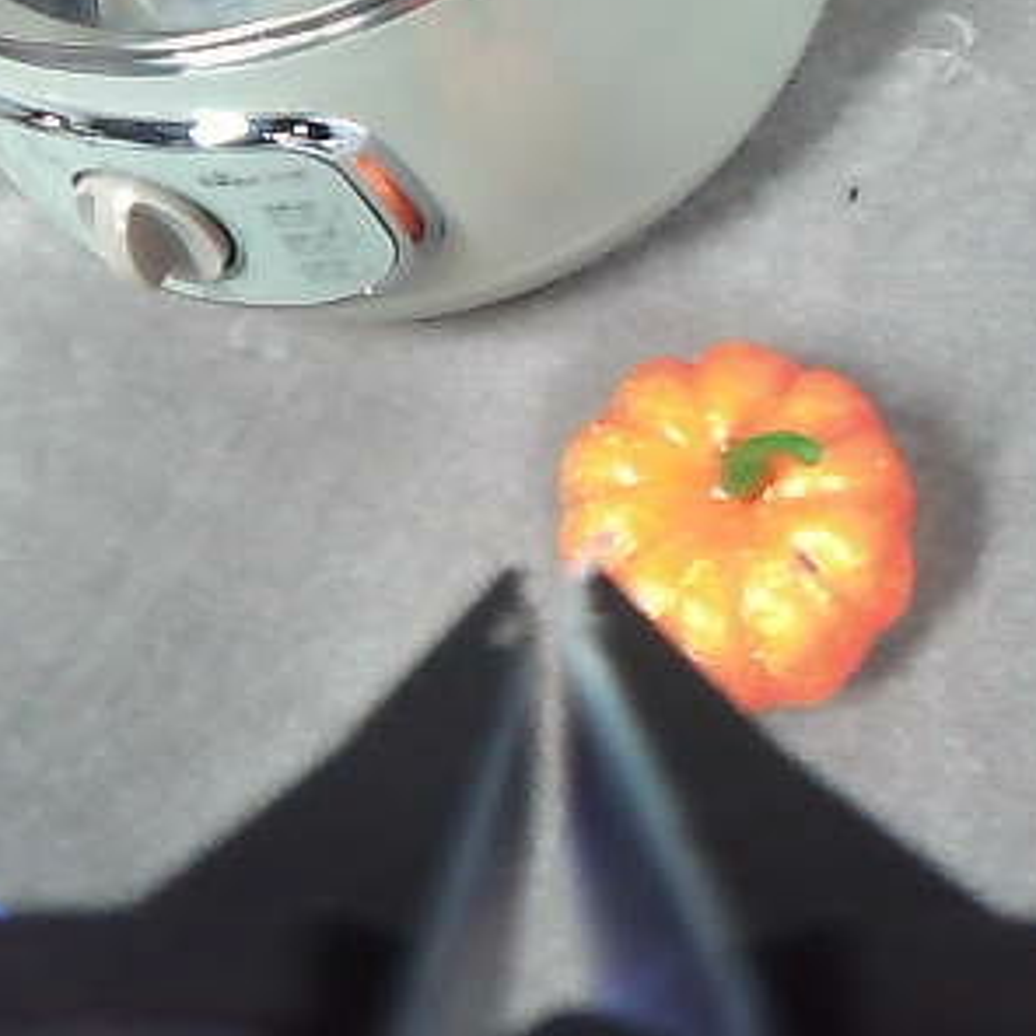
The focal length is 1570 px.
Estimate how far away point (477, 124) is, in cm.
34.7
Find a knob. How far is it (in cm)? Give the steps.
Position in the image: (155, 236)
Opposite edges: (79, 199), (223, 271)
Size in pixels = √((223 - 79)² + (271 - 199)²) = 161 px
Real size ≈ 3.7 cm
Distance = focal length · real size / size in pixels = 1570 · 3.7 / 161 = 36.1 cm
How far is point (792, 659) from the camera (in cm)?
33.1
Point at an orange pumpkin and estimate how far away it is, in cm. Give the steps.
Position in the image: (740, 491)
Opposite edges: (618, 392), (887, 621)
Size in pixels = √((887 - 618)² + (621 - 392)²) = 353 px
Real size ≈ 7.7 cm
Distance = focal length · real size / size in pixels = 1570 · 7.7 / 353 = 34.2 cm
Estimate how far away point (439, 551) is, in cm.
40.6
